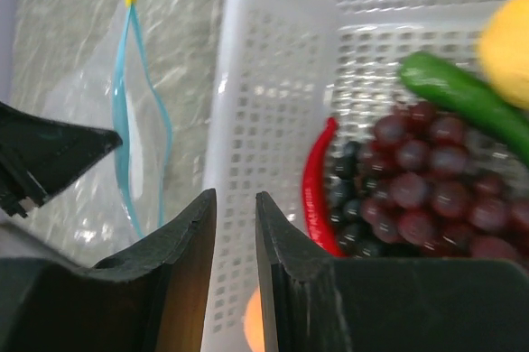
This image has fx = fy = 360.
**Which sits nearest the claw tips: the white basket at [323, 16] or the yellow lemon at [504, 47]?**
The yellow lemon

